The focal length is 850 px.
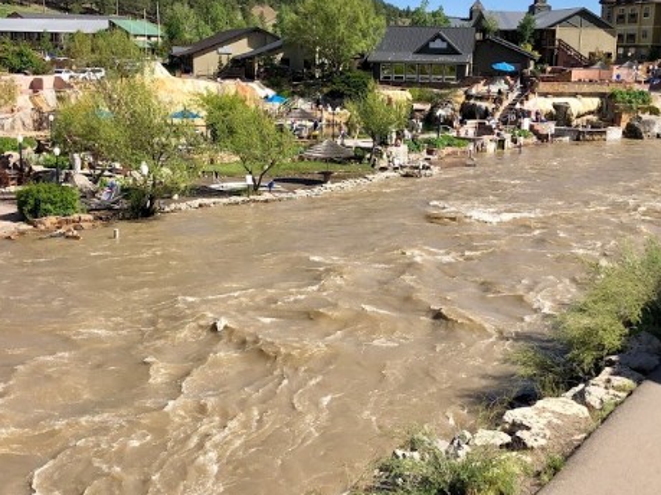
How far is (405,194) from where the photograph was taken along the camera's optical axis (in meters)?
37.3

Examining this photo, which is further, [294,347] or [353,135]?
[353,135]

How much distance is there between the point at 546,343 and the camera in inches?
692

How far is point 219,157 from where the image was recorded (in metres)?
43.1

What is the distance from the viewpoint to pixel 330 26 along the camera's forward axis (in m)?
69.0

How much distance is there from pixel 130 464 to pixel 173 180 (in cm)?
1946

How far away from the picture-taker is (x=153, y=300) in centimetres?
2121

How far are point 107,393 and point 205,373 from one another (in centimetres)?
187

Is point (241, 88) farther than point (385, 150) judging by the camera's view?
Yes

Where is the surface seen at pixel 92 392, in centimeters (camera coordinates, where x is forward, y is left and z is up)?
(1562, 430, -263)

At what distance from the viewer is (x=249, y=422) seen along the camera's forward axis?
14272 millimetres

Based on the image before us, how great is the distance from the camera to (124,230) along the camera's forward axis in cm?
2884

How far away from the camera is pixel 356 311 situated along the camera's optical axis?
66.3 feet

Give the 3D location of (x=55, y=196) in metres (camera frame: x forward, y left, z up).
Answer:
(28.81, 9.11, 1.69)

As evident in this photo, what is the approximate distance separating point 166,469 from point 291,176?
28522 mm

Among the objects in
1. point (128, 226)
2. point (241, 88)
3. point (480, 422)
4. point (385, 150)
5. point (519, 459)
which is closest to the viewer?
point (519, 459)

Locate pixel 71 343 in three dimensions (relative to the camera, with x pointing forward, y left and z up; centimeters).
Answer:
(1813, 543, -201)

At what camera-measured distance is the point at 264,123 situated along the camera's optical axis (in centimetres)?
3613

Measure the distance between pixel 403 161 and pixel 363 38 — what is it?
1193 inches

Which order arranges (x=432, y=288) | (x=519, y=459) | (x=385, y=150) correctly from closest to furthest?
1. (x=519, y=459)
2. (x=432, y=288)
3. (x=385, y=150)

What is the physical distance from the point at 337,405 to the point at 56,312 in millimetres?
8414

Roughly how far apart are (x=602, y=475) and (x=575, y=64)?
237 ft
